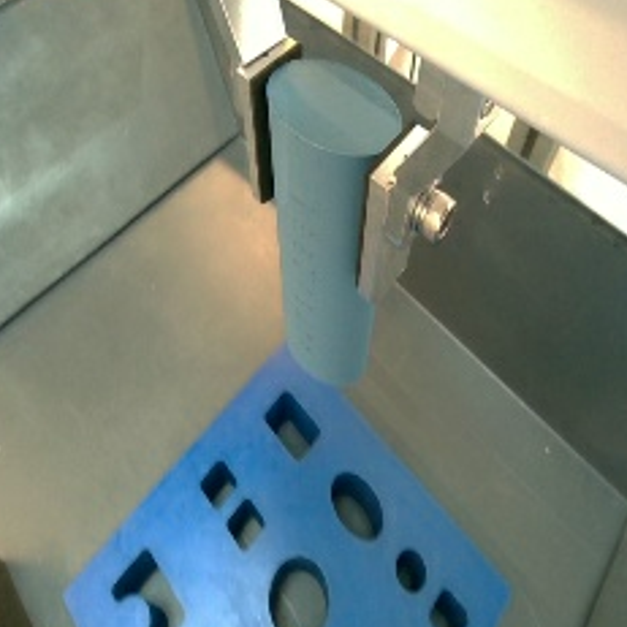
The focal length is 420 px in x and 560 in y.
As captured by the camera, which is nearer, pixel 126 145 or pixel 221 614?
pixel 221 614

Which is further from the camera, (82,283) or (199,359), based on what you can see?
(82,283)

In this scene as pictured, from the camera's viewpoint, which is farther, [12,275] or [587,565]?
[12,275]

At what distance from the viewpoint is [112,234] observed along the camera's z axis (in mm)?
486

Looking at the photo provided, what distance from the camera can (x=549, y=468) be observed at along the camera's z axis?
389 millimetres

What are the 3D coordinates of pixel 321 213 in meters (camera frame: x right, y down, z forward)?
(0.002, -0.022, 0.125)

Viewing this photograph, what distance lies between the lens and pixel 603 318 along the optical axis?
0.325 meters

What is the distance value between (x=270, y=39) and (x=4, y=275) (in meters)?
0.430

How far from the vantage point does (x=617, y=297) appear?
0.311m

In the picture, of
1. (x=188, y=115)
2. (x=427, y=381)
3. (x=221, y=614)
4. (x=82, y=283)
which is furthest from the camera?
(x=188, y=115)

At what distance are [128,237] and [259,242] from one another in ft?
0.500

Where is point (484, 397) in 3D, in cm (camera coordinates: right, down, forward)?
(16.6, 6.1, 41.6)

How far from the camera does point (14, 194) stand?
42.4 cm

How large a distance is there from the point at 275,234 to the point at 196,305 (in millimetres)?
111

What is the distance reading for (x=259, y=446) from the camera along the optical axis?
1.108ft

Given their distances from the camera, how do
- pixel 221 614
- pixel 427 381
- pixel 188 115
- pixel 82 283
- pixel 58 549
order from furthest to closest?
pixel 188 115, pixel 82 283, pixel 427 381, pixel 58 549, pixel 221 614

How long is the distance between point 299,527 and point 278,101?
253 millimetres

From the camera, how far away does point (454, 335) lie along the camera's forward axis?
44.1 centimetres

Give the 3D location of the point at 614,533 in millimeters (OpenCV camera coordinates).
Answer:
(258, 141, 367)

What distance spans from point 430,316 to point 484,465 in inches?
4.92

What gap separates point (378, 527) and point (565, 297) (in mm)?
202

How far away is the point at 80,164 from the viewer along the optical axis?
45.6 cm

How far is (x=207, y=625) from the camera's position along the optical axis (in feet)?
0.931
